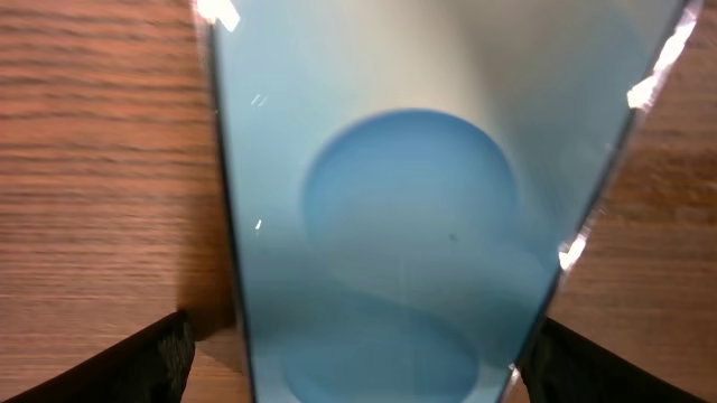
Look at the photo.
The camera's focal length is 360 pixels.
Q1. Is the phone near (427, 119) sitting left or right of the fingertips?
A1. Right, judging by the image.

